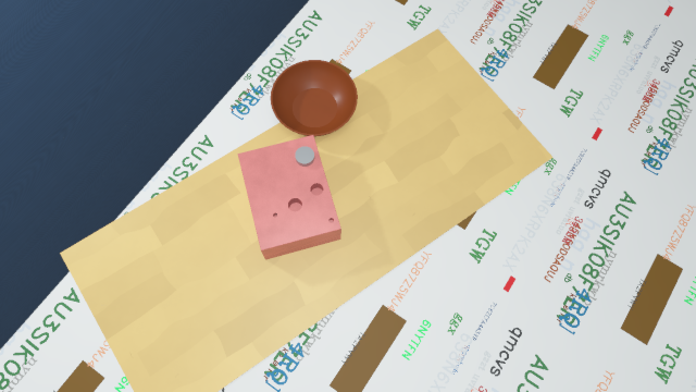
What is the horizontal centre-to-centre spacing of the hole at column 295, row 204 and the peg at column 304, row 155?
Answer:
3 inches.
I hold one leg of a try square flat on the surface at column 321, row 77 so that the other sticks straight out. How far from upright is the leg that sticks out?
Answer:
44 deg.
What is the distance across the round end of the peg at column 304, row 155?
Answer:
1 inch.
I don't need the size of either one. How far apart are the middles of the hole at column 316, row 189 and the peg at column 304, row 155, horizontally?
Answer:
2 inches.
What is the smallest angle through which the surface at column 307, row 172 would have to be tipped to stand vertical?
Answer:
89 deg.
